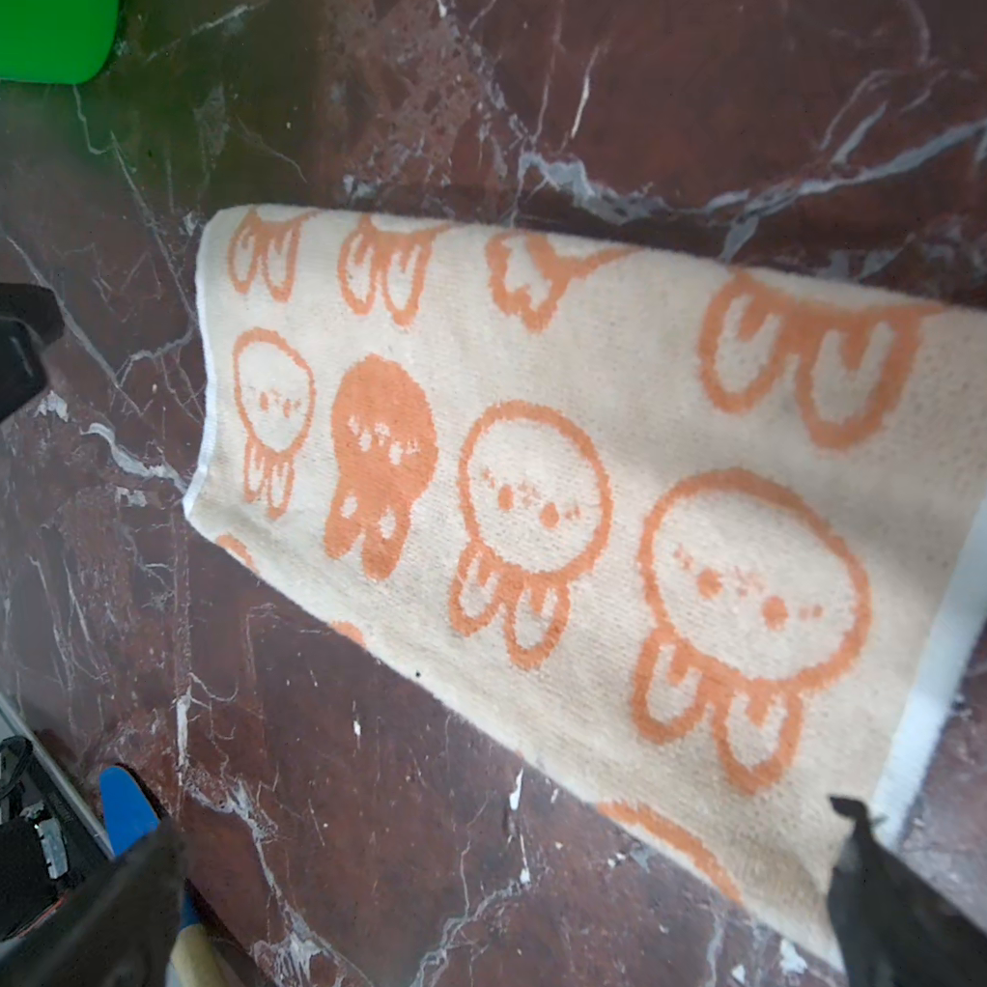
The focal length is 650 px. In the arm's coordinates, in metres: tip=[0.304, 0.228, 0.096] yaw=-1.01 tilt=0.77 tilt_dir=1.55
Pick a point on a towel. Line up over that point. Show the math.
Towel: at (652, 492)
Spot straight below the gripper: (686, 701)
Offset right in the picture ~ -0.008 m
Offset up in the picture ~ 0.046 m
Picture right, in the arm's axes = (cos(yaw), sin(yaw)) = (cos(-1.01), sin(-1.01)) = (0.532, -0.847)
Picture up, in the arm's axes = (-sin(yaw), cos(yaw)) = (0.847, 0.532)
Move = offset right * picture right + offset up * picture up = -0.008 * (0.532, -0.847) + 0.046 * (0.847, 0.532) = (0.035, 0.031) m
Target = tip + move = (0.304, 0.228) + (0.035, 0.031) = (0.339, 0.259) m
Distance to move = sqrt(0.035**2 + 0.031**2) = 0.047 m
Already lined up (within 0.02 m)? 0.047 >= 0.02, so no
